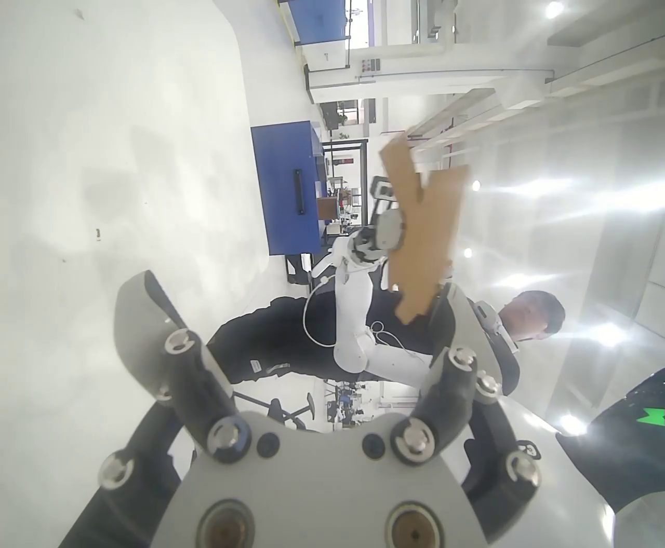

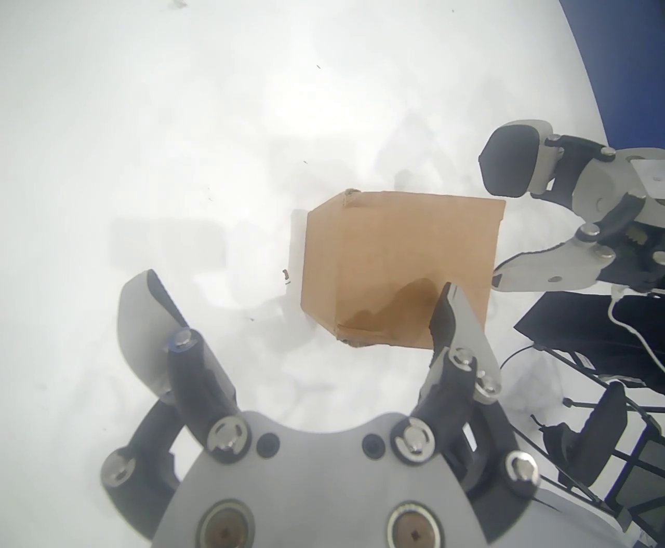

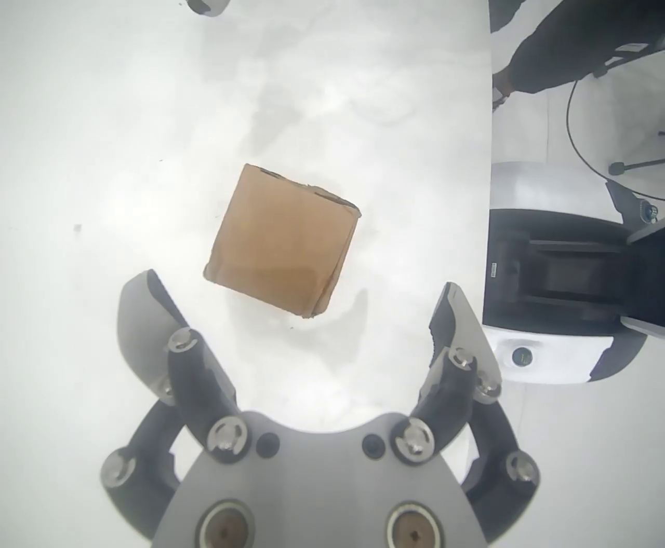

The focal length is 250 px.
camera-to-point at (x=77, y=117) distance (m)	0.2
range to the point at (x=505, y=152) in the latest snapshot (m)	1.0
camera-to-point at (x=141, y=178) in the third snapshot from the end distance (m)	0.3
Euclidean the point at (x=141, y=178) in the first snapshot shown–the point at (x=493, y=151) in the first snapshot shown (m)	7.5
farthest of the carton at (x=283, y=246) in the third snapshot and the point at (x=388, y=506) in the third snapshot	carton at (x=283, y=246) in the third snapshot
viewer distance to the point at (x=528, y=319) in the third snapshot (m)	0.6
